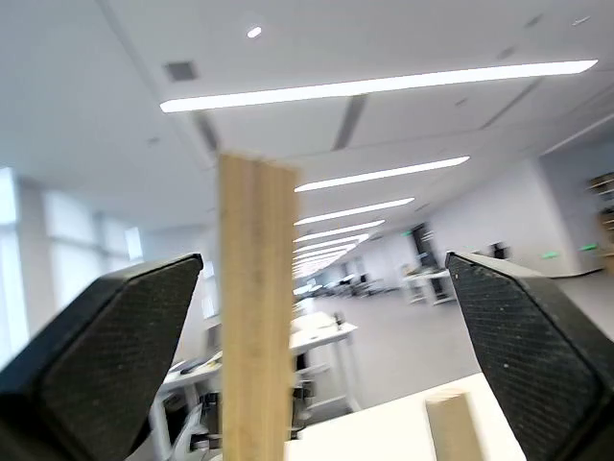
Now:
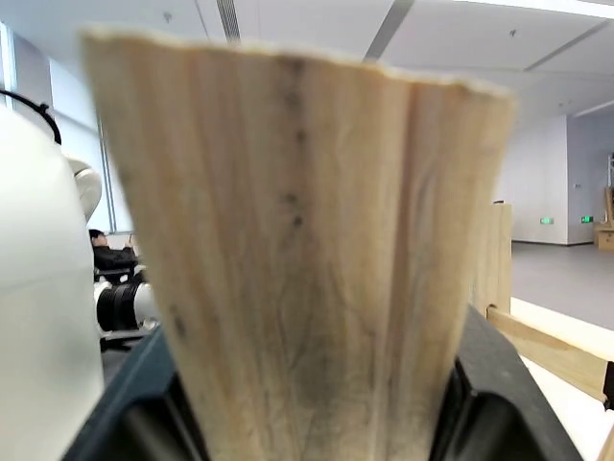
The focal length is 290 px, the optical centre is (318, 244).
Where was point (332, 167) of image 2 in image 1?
moved
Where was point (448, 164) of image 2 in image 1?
moved
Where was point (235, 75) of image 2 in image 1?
moved
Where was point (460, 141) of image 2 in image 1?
moved
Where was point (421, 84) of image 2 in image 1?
moved
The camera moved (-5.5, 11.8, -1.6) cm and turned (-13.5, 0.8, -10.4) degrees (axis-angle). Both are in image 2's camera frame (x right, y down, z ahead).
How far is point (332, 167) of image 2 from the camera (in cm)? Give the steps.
In image 1: it moved, so can't triangulate
Estimated depth ≈ 4.3 cm
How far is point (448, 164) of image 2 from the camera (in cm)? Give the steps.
In image 1: it moved, so can't triangulate
Estimated depth ≈ 4.4 cm
